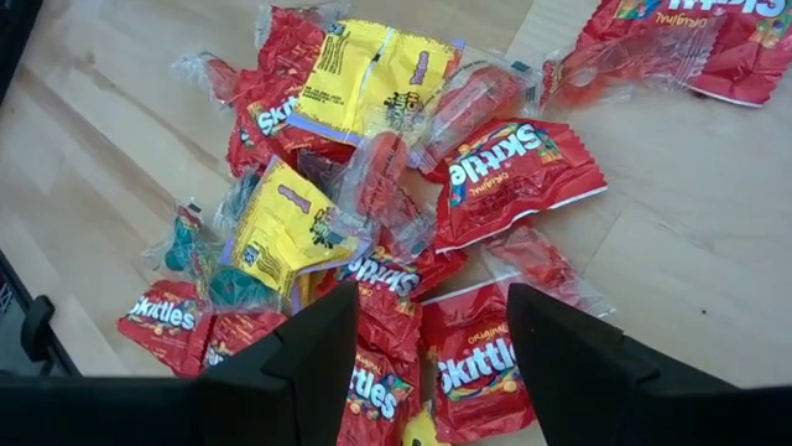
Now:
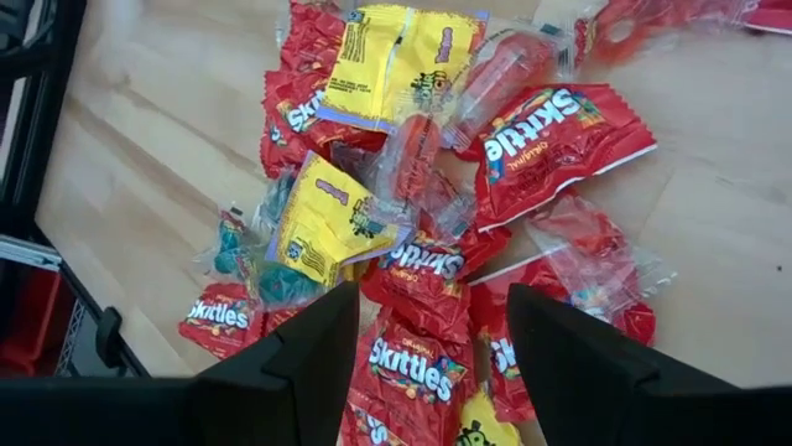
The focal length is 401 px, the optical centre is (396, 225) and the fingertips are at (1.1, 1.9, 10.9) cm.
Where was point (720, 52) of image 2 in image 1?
[669, 109]
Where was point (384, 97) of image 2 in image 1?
[356, 111]
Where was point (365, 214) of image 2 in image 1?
[326, 225]
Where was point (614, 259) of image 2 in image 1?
[561, 291]
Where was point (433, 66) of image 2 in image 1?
[407, 86]
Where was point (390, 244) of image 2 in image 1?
[348, 256]
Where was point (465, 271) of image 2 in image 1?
[420, 290]
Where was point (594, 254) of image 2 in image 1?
[543, 284]
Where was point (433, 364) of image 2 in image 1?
[380, 381]
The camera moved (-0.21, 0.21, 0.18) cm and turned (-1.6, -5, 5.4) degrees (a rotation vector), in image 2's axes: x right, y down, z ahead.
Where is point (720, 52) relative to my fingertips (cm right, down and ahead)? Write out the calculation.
In image 1: (669, 109)
Lens distortion: small
With the camera's turn undone = (669, 109) rotated by (1.6, 5, -5.4) degrees = (713, 60)
Disparity in y = 60 - 52 = 8 px, too small to triangulate
Depth by eye ≈ 16.4 cm
Right of the camera ≈ 13.4 cm
Down from the camera ≈ -7.1 cm
From the fingertips = (right, down, depth) - fingertips = (13.4, -7.1, 16.4) - (1.1, 1.9, 10.9) = (12.3, -9.0, 5.5) cm
Between the fingers? no
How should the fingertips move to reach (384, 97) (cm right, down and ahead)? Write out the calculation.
In image 1: (356, 111)
Lens distortion: small
With the camera's turn undone = (356, 111) rotated by (1.6, 5, -5.4) degrees = (380, 102)
Disparity in y = 102 - 97 = 5 px, too small to triangulate
Depth by eye ≈ 22.9 cm
Right of the camera = (x - centre x) · depth / focal length = (384 - 396) · 22.9 / 401 = -0.7 cm
Down from the camera = (y - centre y) · depth / focal length = (97 - 225) · 22.9 / 401 = -7.3 cm
From the fingertips = (right, down, depth) - fingertips = (-0.7, -7.3, 22.9) - (1.1, 1.9, 10.9) = (-1.8, -9.2, 12.0) cm
Between the fingers? no
